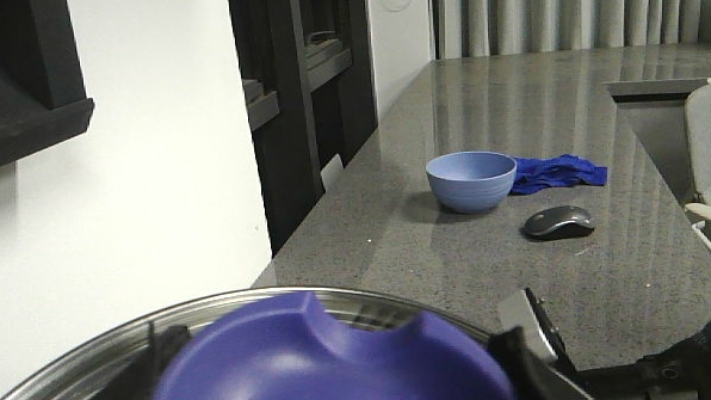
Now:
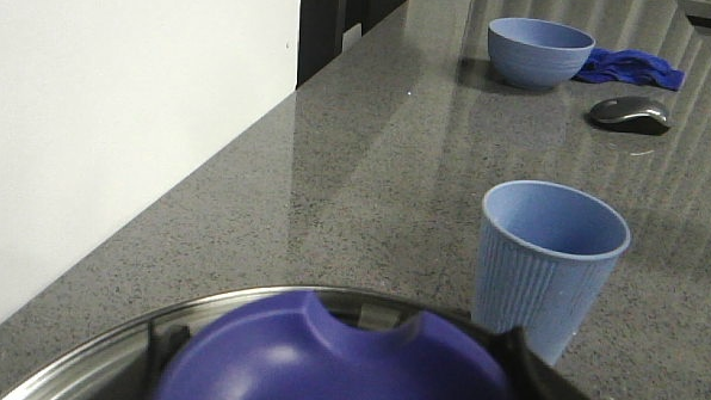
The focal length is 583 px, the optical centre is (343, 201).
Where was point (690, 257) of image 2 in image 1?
[612, 354]
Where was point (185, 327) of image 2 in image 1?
on the gripper
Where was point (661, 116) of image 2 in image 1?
[584, 220]
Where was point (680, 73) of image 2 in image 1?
[604, 168]
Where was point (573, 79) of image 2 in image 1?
[510, 195]
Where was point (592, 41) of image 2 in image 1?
[514, 163]
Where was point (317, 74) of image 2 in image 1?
[291, 238]
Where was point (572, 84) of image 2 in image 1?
[510, 199]
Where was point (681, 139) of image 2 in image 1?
[606, 235]
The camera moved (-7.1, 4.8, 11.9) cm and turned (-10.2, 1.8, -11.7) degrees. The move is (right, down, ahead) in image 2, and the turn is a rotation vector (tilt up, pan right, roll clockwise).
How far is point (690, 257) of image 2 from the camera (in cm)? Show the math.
Match in image 1: (612, 354)
Lens distortion: small
With the camera's turn undone = (612, 354) rotated by (10.2, -1.8, 11.7) degrees = (556, 293)
Shift in x = 556 - 690 = -134 px
Pixels from centre = 556 - 343 = 213 px
Depth = (focal length * move right - pixels from centre * move ahead) / shift = (583 * (-7.1) - 213 * 11.9) / (-134) = (-4139.3 - 2534.7) / (-134) = -6674 / (-134) = 49.8 cm
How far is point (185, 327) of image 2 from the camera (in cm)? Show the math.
Match in image 1: it moves with the camera, so can't triangulate
Depth by eye ~ 10.0 cm
